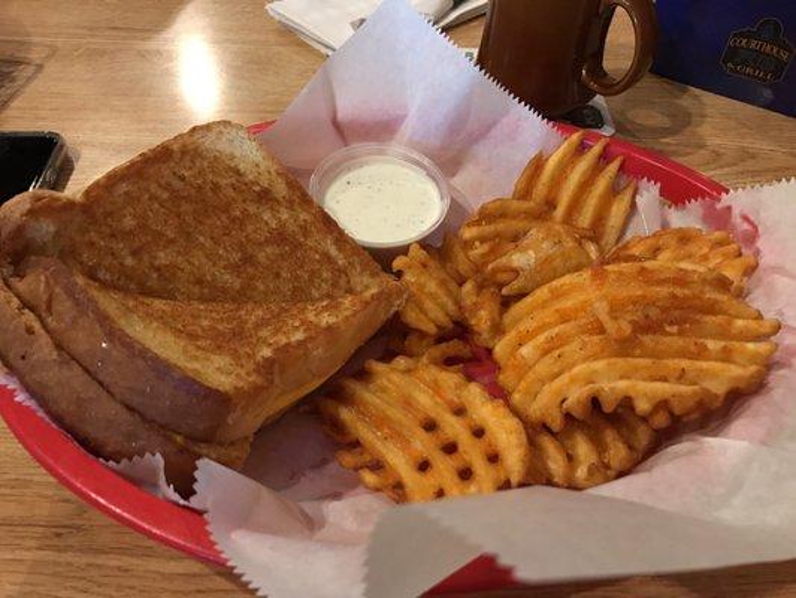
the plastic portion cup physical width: 6 cm
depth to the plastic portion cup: 56 cm
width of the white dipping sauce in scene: 5 cm
